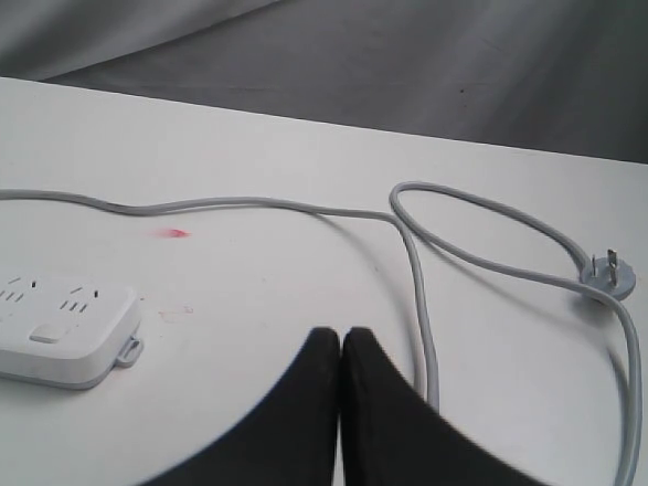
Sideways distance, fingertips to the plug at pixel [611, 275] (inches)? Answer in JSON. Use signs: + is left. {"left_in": -8.6}
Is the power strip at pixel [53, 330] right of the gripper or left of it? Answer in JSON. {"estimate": "left"}
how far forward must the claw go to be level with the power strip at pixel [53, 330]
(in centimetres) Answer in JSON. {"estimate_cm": 18.9}
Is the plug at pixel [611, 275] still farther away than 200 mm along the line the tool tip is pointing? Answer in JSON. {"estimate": true}
